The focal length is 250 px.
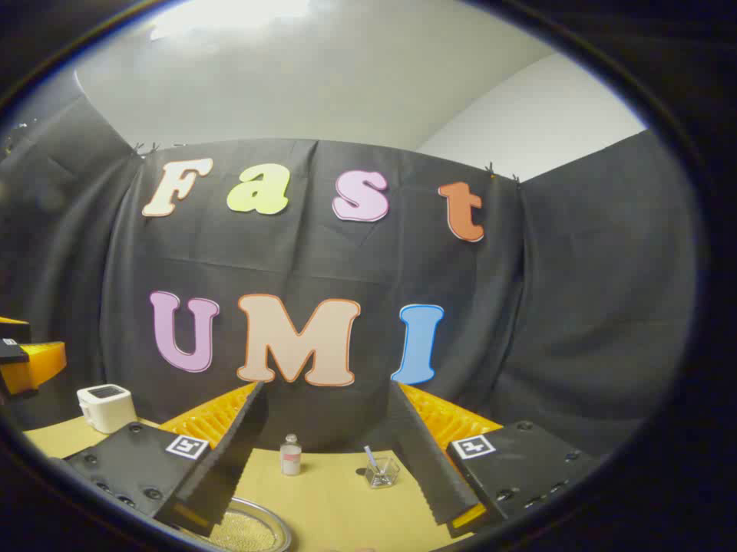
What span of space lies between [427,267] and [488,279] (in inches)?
11.01

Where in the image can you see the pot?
[246, 530]

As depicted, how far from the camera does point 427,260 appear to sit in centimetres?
83.6

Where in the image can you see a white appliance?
(106, 406)

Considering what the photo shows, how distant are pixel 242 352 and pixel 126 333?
1.509 ft

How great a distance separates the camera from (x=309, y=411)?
0.670 metres

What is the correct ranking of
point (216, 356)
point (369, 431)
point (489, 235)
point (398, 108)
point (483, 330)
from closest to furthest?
point (216, 356)
point (369, 431)
point (483, 330)
point (489, 235)
point (398, 108)

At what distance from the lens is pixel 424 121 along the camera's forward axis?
7.139ft

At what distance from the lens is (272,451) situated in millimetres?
603

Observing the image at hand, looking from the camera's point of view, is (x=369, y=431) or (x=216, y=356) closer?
(x=216, y=356)

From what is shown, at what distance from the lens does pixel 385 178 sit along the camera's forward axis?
0.885 meters

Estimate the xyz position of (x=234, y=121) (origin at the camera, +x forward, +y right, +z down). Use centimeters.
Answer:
(166.6, -119.7, -172.2)

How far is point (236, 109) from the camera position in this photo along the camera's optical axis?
153.2 cm

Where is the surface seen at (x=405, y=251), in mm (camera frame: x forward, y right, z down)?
(825, 127, -95)

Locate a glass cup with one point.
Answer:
(381,469)

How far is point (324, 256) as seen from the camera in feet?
2.503

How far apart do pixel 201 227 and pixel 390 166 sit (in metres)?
0.751

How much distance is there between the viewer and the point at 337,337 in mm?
722

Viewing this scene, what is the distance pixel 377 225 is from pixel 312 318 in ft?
1.345

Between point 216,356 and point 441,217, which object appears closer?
point 216,356

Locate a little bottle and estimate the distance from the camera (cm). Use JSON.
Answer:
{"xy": [291, 455], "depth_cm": 47.5}
